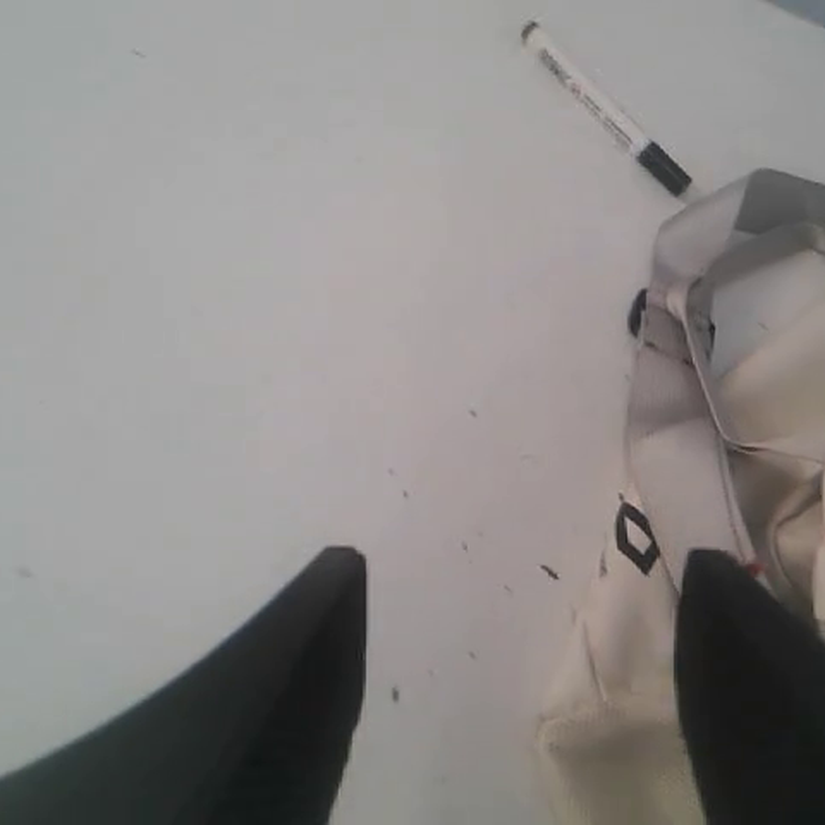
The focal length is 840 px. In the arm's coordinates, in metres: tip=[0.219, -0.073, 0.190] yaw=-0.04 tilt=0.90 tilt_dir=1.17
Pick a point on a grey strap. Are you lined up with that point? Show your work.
Grey strap: pixel (753, 215)
Where the gripper would land, going straight down: (276, 714)
Error right in the image ≈ 0.233 m
Error up in the image ≈ 0.273 m
Image right, in the arm's axes = (cos(yaw), sin(yaw)) = (cos(-0.04), sin(-0.04)) = (0.999, -0.040)
Image up, in the arm's axes = (-sin(yaw), cos(yaw)) = (0.040, 0.999)
Move = error right × image right + error up × image up = 0.233 × (0.999, -0.040) + 0.273 × (0.040, 0.999) = (0.244, 0.263) m
New position = tip + move = (0.219, -0.073) + (0.244, 0.263) = (0.463, 0.190) m
Length of the move = √(0.244² + 0.263²) = 0.359 m
Lined up (within 0.02 m)? 0.359 ≥ 0.02, so no
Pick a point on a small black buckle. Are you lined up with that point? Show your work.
Small black buckle: pixel (636, 542)
Where the gripper would land, going straight down: (276, 714)
Error right in the image ≈ 0.121 m
Error up in the image ≈ 0.062 m
Image right, in the arm's axes = (cos(yaw), sin(yaw)) = (cos(-0.04), sin(-0.04)) = (0.999, -0.040)
Image up, in the arm's axes = (-sin(yaw), cos(yaw)) = (0.040, 0.999)
Move = error right × image right + error up × image up = 0.121 × (0.999, -0.040) + 0.062 × (0.040, 0.999) = (0.123, 0.057) m
New position = tip + move = (0.219, -0.073) + (0.123, 0.057) = (0.342, -0.016) m
Length of the move = √(0.123² + 0.057²) = 0.136 m
Lined up (within 0.02 m)? 0.136 ≥ 0.02, so no
